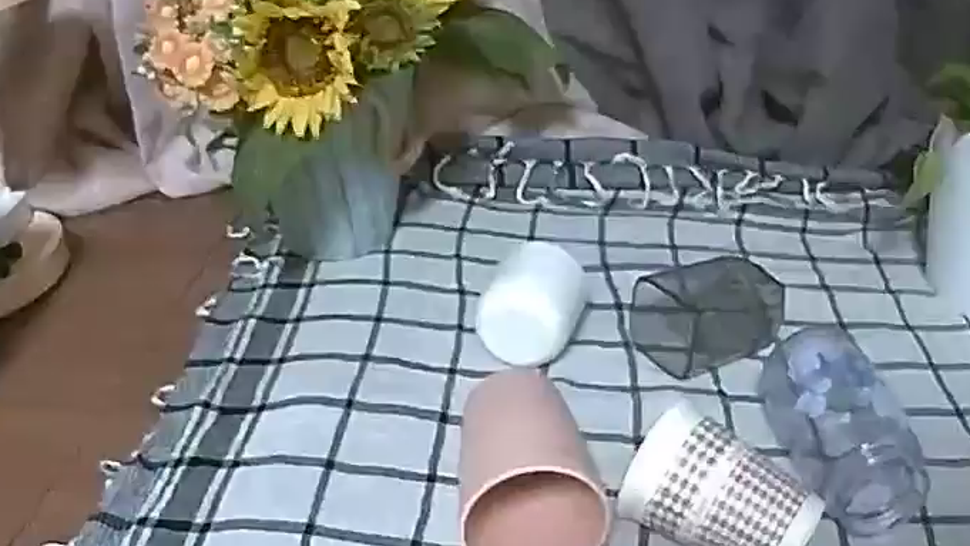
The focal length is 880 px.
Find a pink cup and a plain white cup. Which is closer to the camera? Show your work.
Pink cup: at (537, 516), depth ≈ 44.2 cm
Plain white cup: at (529, 311), depth ≈ 56.1 cm
Compare the depths: 44.2 < 56.1
Closer to the camera: pink cup
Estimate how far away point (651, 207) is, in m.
0.774
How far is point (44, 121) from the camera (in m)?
0.828
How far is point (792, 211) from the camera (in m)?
0.752
